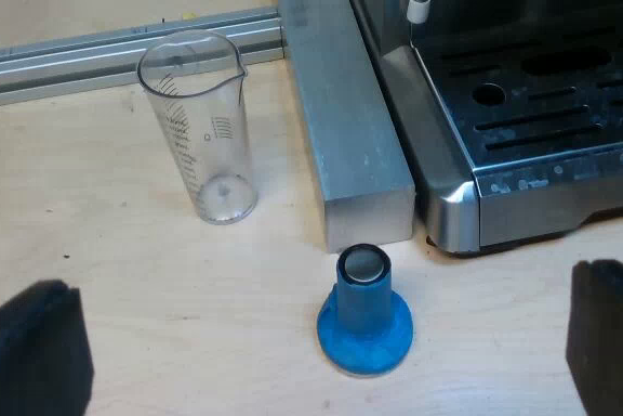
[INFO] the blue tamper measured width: 5 centimeters
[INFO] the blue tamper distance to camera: 33 centimeters
